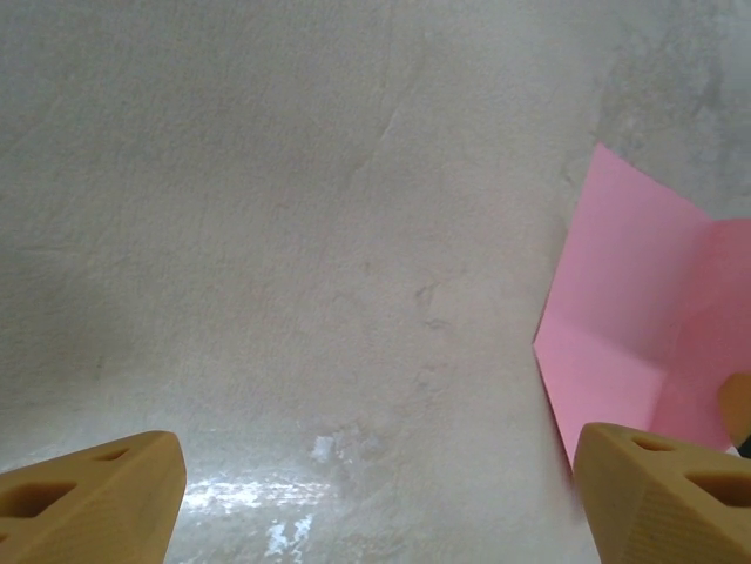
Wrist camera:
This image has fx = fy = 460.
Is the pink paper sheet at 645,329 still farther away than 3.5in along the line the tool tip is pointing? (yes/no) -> Yes
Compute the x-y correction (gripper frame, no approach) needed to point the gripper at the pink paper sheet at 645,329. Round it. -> 16cm right, then 7cm down
